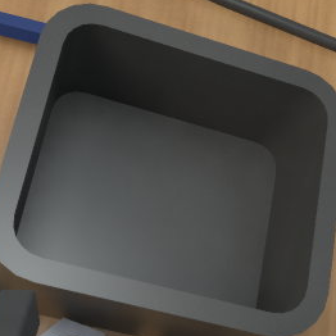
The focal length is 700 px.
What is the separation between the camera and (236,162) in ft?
0.921

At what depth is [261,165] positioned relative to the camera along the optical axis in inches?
11.13

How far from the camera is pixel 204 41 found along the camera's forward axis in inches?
9.42

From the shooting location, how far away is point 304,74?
0.800ft

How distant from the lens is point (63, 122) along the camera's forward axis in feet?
0.885

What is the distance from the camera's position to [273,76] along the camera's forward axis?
0.790ft

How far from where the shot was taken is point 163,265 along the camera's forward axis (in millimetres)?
258

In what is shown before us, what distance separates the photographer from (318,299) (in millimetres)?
215

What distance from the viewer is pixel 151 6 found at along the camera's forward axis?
30.1 cm
